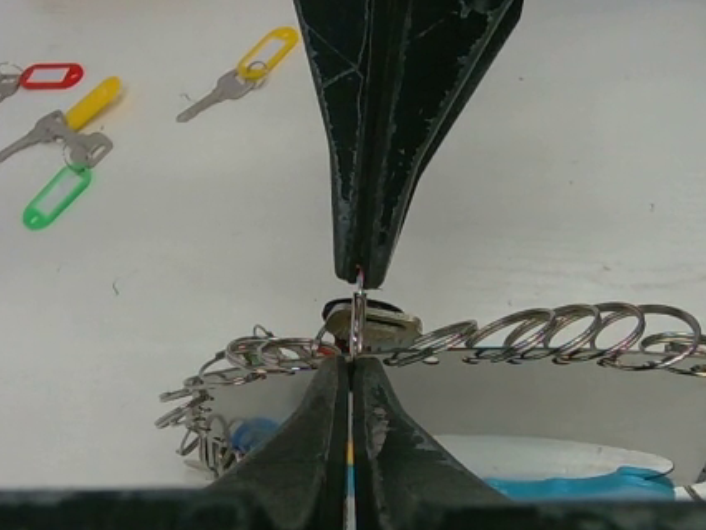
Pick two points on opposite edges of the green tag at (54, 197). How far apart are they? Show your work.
Real size ≈ 4.6 cm
Edge pixels: (26, 226), (83, 169)
Size in the image = √((83 - 26)² + (226 - 169)²) = 81 px
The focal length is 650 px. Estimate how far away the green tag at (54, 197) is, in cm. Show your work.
Distance from the camera = focal length × real size / size in the image = 650 × 4.6 / 81 = 36.9 cm
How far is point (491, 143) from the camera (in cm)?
33.1
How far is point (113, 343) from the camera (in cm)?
31.6
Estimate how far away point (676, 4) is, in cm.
35.4
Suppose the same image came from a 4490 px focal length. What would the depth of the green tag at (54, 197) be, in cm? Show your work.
Distance from the camera = focal length × real size / size in the image = 4490 × 4.6 / 81 = 255.0 cm
